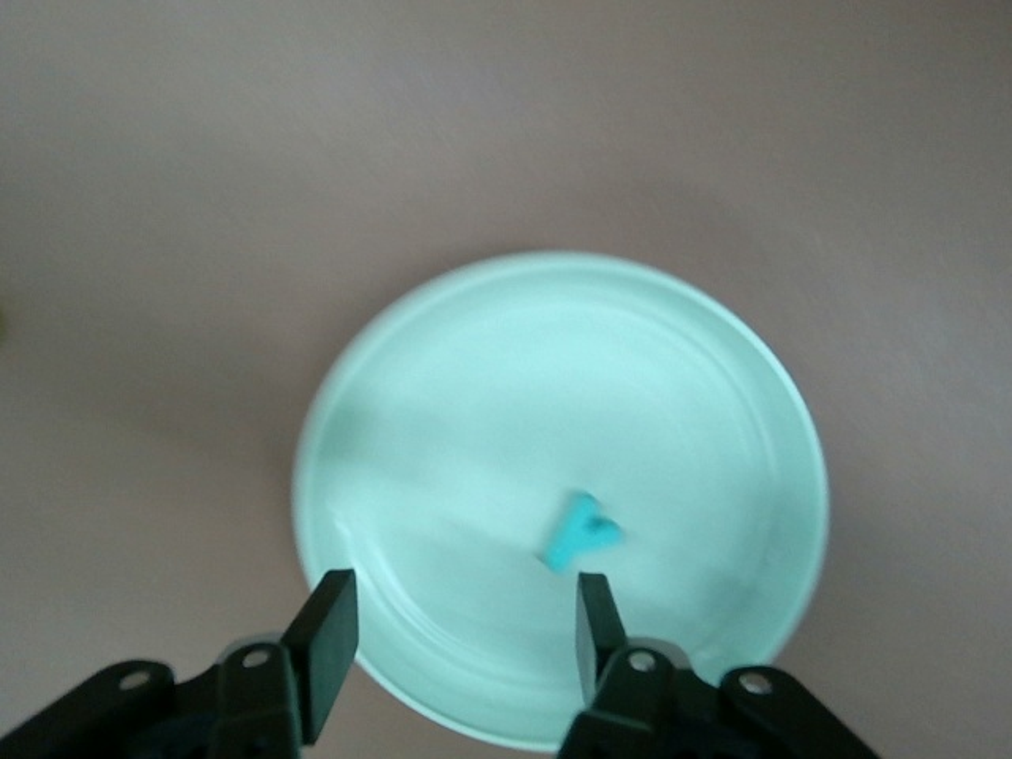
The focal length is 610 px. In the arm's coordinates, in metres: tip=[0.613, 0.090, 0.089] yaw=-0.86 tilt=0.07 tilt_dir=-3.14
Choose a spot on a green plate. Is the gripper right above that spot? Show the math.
Green plate: at (532, 380)
Spot straight below the gripper: (491, 492)
Error right in the picture ≈ 0.016 m
Error up in the picture ≈ 0.047 m
Picture right, in the arm's axes = (cos(yaw), sin(yaw)) = (cos(-0.86), sin(-0.86)) = (0.652, -0.758)
Picture up, in the arm's axes = (-sin(yaw), cos(yaw)) = (0.758, 0.652)
Move = error right × picture right + error up × picture up = 0.016 × (0.652, -0.758) + 0.047 × (0.758, 0.652) = (0.046, 0.019) m
Target = tip + move = (0.613, 0.090) + (0.046, 0.019) = (0.659, 0.109) m
Distance to move = √(0.046² + 0.019²) = 0.050 m
Lined up (within 0.02 m)? 0.050 ≥ 0.02, so no
